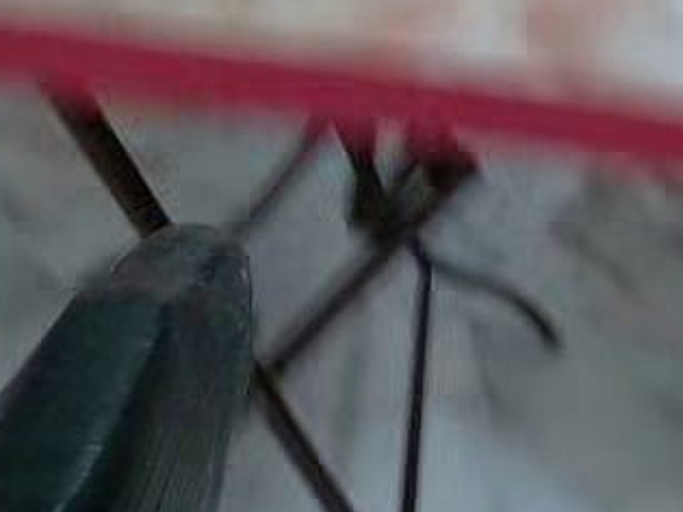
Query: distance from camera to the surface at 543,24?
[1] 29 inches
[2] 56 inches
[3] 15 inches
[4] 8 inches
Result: [4]
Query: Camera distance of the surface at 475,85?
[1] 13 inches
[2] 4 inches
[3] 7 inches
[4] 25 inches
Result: [3]
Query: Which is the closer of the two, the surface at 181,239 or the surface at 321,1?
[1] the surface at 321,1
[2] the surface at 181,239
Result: [2]
